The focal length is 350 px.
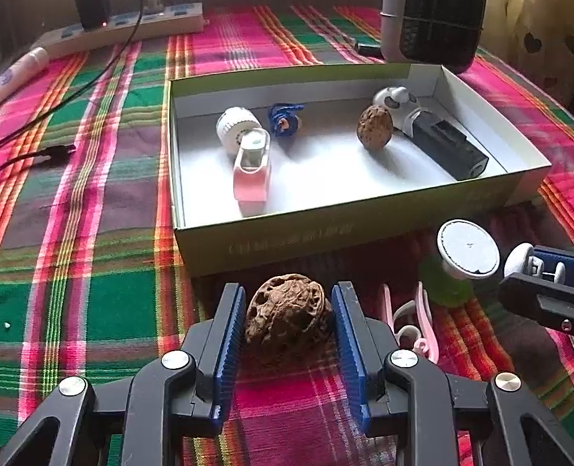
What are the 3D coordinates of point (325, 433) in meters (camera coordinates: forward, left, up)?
(0.123, -0.015, -0.081)

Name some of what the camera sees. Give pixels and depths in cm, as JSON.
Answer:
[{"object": "dark brown walnut", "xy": [287, 320], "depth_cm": 10.3}, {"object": "green-and-white box", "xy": [344, 238], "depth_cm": 17.2}]

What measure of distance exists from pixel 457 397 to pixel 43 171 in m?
0.275

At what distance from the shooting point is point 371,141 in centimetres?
22.4

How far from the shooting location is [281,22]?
0.429m

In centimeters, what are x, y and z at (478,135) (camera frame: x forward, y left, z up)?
(25.4, -16.1, 7.9)

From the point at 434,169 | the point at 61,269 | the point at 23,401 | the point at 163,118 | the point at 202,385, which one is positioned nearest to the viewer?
the point at 202,385

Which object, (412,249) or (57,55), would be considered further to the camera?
(57,55)

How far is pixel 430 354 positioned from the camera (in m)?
0.129

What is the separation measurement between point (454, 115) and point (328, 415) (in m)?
0.267

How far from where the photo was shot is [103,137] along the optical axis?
0.235 m

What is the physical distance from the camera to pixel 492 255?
14.4 cm

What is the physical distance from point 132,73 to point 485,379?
0.384 m

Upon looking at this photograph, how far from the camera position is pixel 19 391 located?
11.7cm

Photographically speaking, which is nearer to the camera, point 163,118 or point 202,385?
point 202,385

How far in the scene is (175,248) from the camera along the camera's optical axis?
0.578ft

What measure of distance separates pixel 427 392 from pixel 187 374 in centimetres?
5.5

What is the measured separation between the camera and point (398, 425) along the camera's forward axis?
67 millimetres
